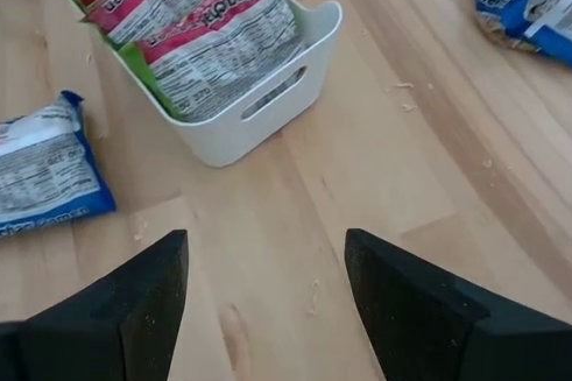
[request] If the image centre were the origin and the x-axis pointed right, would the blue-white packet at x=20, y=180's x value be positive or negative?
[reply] negative
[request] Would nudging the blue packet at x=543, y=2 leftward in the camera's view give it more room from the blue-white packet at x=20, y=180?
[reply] no
